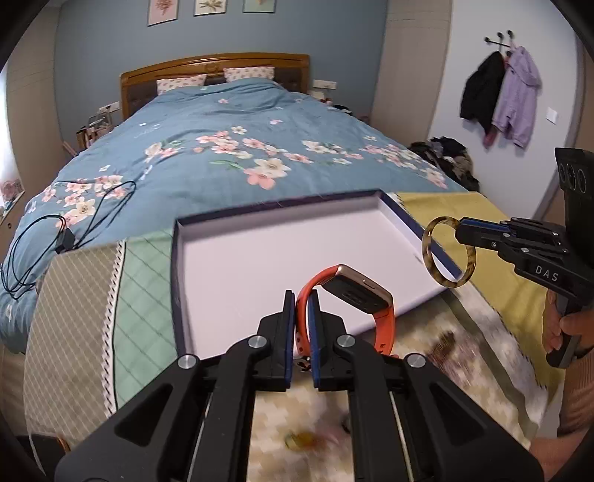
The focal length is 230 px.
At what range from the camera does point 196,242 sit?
0.876ft

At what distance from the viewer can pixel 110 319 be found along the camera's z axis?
6.72 inches

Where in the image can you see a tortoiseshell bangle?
(447, 252)

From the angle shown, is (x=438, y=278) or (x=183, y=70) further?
(x=183, y=70)

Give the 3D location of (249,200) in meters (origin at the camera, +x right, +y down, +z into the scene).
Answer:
(-0.105, -0.081, 0.466)

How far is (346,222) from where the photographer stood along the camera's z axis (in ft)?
1.07

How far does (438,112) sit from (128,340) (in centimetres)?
225.6

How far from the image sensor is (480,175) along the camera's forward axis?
1270 mm

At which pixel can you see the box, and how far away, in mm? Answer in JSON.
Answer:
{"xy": [208, 260], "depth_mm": 250}

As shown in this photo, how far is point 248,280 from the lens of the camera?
0.773 ft

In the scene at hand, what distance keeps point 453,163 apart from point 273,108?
131.4cm

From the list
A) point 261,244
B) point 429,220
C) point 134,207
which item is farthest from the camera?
point 134,207

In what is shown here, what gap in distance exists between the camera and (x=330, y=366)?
70 mm

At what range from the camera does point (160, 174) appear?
480 millimetres

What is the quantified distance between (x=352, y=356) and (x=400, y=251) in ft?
0.83

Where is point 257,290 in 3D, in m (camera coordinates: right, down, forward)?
(-0.043, 0.053, 0.228)

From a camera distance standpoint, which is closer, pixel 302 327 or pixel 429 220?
pixel 302 327

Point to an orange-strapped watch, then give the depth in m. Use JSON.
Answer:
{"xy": [356, 297], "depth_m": 0.132}

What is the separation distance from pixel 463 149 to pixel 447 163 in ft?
0.76

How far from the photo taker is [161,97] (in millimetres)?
1302
